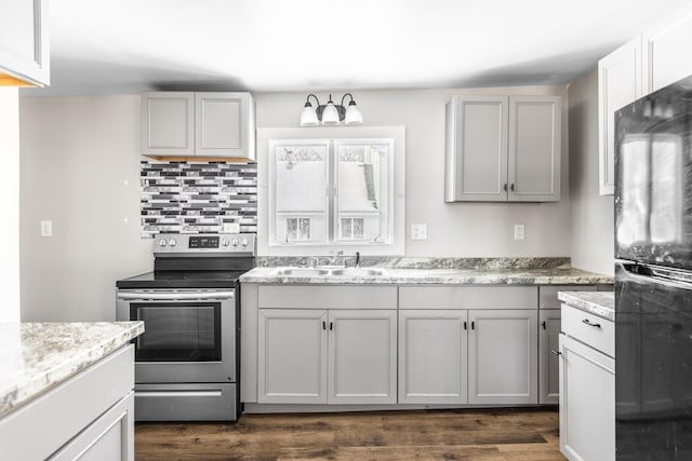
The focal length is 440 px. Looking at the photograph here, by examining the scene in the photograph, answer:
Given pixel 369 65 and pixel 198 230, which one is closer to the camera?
pixel 369 65

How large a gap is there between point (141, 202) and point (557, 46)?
2.99 meters

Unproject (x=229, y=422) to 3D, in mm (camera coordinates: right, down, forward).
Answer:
(-711, 1177, 2680)

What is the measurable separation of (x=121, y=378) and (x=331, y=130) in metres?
2.38

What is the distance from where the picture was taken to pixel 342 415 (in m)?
2.76

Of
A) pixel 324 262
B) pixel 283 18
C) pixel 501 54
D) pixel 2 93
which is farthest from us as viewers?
pixel 324 262

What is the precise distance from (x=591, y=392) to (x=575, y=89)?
2.19 m

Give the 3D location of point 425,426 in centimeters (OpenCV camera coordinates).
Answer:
(47, 117, 261)

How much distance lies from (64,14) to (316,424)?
2.57 m

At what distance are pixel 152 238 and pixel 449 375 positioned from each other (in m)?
2.34

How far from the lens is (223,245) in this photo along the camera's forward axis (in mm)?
3250

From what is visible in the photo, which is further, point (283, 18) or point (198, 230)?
point (198, 230)

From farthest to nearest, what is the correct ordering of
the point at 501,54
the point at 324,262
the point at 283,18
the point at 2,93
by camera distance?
the point at 324,262, the point at 501,54, the point at 283,18, the point at 2,93

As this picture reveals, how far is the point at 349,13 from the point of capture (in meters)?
2.10

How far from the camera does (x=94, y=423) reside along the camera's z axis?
3.67 feet

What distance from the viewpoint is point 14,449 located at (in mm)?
839

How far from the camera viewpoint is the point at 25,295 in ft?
11.0

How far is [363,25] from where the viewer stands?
7.30 feet

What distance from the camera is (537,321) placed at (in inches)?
107

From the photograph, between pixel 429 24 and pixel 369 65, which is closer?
pixel 429 24

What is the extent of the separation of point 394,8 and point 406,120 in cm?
125

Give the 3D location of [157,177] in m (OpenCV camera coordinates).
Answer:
(-1.42, -0.40, 3.30)

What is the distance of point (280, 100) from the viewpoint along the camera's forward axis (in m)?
3.29
